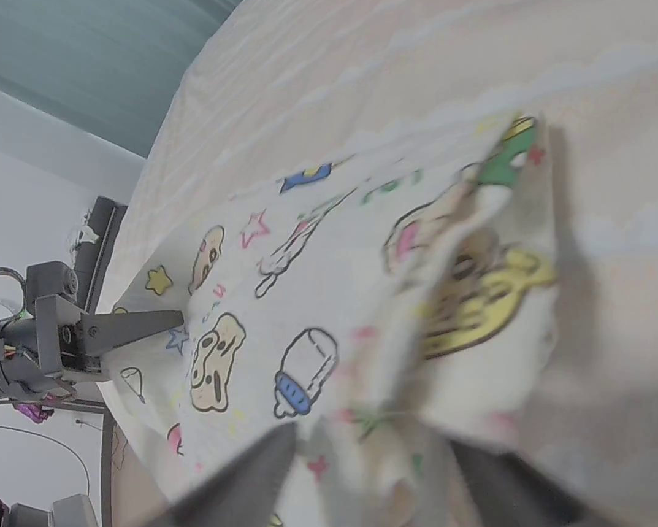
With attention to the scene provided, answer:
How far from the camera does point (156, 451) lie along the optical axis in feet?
1.01

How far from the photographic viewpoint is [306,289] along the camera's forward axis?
120 mm

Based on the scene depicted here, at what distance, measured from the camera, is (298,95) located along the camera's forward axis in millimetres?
282

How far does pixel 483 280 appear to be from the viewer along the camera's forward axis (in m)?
0.07

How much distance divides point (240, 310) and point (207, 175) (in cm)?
31.6

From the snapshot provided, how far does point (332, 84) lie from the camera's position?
239mm

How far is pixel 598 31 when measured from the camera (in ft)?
0.29

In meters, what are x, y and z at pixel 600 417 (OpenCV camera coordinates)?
(0.080, 0.047, 0.068)

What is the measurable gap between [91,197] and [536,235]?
2.92 metres

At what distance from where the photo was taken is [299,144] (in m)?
0.24

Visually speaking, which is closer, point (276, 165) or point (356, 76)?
point (356, 76)

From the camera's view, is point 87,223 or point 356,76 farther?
point 87,223

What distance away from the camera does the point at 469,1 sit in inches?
6.11

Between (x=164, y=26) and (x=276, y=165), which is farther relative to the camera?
(x=164, y=26)

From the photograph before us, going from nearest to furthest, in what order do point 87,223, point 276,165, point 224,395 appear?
point 224,395, point 276,165, point 87,223

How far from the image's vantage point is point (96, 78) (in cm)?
163.8

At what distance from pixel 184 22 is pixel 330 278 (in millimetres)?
1891

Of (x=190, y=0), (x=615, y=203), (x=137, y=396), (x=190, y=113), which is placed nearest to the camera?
(x=615, y=203)

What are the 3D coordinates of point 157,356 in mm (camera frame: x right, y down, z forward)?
(-125, 67, 213)

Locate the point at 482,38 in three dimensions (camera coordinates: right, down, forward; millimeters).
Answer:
(82, -125, 140)

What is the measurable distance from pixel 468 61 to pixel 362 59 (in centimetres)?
10.3

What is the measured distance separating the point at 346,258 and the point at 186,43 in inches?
77.44

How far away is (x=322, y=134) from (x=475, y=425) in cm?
21.4
